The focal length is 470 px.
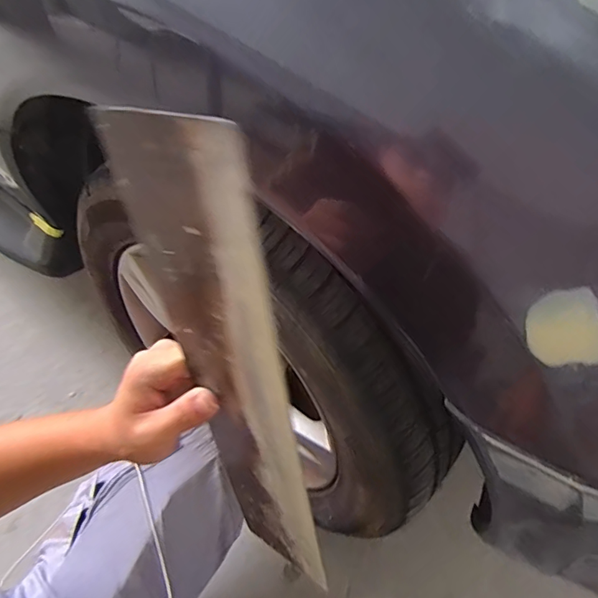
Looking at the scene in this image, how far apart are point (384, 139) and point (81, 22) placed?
939 mm

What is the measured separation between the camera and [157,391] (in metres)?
0.318

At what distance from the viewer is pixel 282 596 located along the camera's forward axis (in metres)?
0.824

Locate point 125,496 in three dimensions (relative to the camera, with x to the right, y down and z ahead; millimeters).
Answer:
(-214, 244, 578)

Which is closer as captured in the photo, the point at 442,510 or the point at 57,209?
the point at 57,209

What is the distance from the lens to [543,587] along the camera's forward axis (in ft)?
2.770

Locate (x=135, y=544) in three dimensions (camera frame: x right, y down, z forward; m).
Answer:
(-0.190, 0.286, 0.546)

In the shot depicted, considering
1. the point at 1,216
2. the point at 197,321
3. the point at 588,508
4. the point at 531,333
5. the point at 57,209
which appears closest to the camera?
the point at 197,321

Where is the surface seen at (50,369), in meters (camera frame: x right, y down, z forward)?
(-0.560, 0.158, 1.055)

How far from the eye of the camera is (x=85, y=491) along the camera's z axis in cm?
60.0

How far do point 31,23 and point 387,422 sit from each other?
112.8cm

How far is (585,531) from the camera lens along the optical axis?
1.275 feet

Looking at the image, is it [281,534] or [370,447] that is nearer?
[281,534]

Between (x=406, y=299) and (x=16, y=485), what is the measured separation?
0.486m

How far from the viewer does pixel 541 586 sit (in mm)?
844

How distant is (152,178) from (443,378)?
61.6 centimetres

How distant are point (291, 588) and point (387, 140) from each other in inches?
30.51

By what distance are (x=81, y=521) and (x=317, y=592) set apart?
0.478 meters

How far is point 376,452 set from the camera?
50.1 centimetres

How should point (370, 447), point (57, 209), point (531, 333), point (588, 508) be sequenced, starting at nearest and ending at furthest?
point (531, 333)
point (588, 508)
point (370, 447)
point (57, 209)

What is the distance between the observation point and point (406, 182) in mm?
457

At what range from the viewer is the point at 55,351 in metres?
1.077
